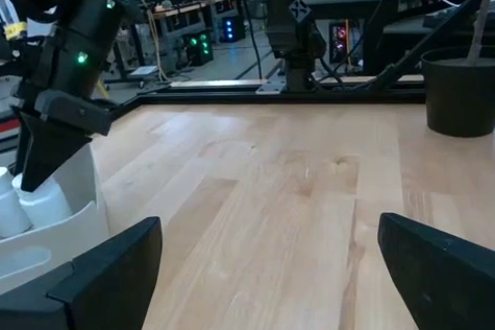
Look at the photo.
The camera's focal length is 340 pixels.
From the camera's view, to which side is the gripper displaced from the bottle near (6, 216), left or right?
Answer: right
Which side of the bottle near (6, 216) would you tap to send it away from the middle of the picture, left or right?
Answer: right
